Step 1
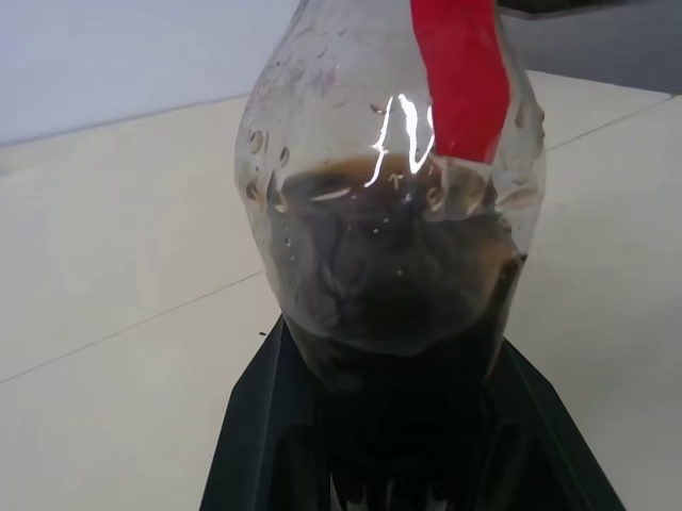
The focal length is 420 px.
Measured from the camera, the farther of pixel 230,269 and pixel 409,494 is pixel 230,269.
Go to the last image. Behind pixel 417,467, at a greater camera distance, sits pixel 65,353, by 14 cm.
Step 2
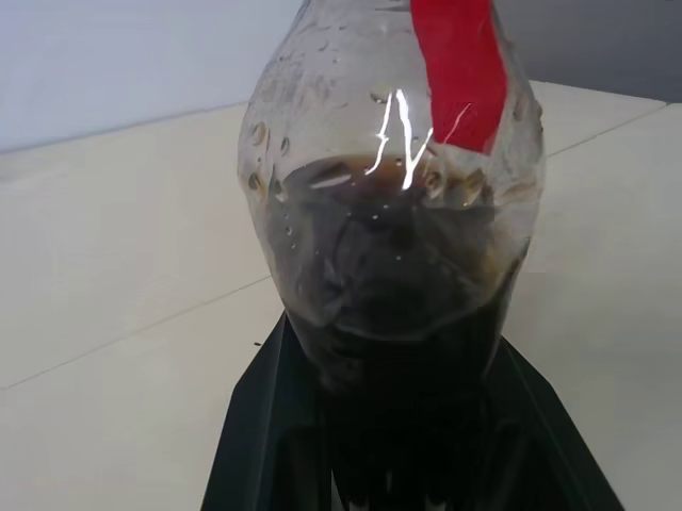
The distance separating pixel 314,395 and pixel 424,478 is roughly 2 cm.
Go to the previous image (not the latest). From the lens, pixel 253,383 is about 7 cm away.
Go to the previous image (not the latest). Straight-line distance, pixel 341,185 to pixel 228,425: 5 cm.
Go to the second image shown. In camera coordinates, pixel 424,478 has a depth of 6 cm.
